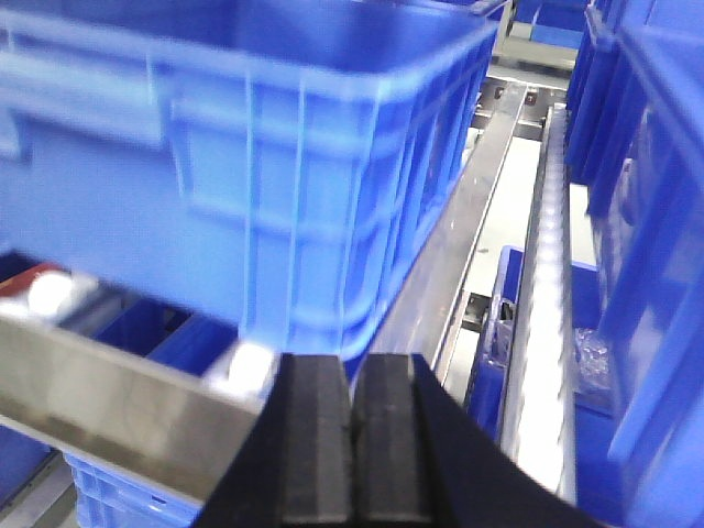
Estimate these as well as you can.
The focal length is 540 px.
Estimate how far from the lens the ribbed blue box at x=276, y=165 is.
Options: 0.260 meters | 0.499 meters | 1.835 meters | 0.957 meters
0.260 meters
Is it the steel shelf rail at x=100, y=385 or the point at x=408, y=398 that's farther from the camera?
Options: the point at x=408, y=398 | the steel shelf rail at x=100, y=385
the steel shelf rail at x=100, y=385
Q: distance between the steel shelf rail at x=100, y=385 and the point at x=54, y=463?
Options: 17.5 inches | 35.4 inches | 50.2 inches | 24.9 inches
24.9 inches
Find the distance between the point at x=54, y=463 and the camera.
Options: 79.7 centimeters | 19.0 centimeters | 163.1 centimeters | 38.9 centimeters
79.7 centimeters
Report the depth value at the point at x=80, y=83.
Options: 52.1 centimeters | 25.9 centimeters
25.9 centimeters
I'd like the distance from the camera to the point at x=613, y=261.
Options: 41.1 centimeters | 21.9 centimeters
41.1 centimeters
